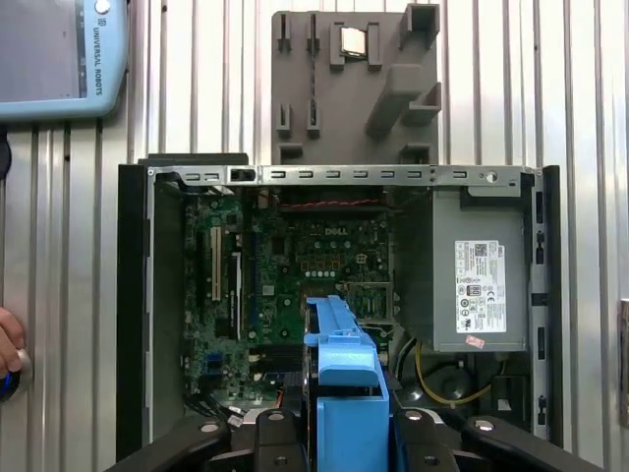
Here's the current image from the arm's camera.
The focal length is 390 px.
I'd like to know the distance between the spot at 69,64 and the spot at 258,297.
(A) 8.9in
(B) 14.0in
(B) 14.0in
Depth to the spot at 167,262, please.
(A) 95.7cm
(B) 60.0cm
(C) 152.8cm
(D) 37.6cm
(D) 37.6cm
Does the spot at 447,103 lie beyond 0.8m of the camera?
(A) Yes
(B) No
(B) No
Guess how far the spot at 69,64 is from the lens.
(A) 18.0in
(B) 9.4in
(A) 18.0in
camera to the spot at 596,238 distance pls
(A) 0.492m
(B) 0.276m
(A) 0.492m
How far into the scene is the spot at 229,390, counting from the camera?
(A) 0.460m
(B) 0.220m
(A) 0.460m
